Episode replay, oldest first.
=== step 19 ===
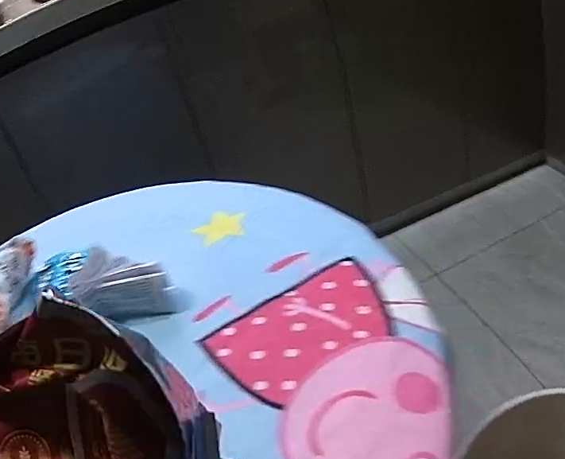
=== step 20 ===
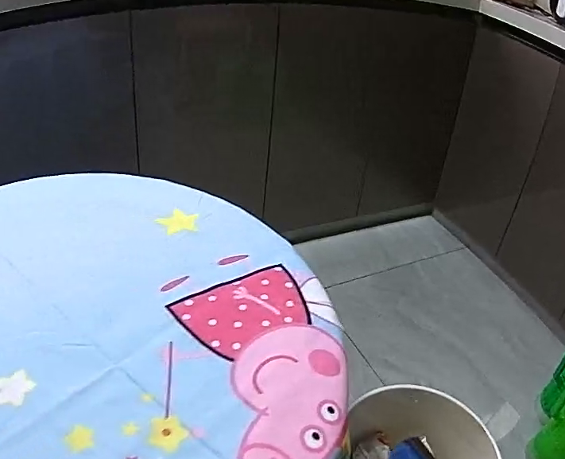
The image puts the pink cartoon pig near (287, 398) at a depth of 0.363 meters.
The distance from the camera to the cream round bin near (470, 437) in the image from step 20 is 0.483 meters.
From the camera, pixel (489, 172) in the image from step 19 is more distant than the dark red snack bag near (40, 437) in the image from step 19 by 1.240 meters.
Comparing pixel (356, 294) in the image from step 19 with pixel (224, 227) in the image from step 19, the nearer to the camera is pixel (356, 294) in the image from step 19.
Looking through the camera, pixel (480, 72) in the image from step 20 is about 1.384 meters away.
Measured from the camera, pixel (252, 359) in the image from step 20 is 0.392 meters away.
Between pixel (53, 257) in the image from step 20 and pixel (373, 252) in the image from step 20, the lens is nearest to pixel (53, 257) in the image from step 20.
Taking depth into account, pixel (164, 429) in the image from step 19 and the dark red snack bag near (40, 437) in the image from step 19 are 0.038 meters apart.
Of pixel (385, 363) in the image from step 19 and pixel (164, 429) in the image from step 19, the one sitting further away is pixel (385, 363) in the image from step 19.
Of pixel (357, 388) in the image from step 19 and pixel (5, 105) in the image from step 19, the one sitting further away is pixel (5, 105) in the image from step 19.
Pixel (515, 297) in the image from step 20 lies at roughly 1.428 meters from the camera.
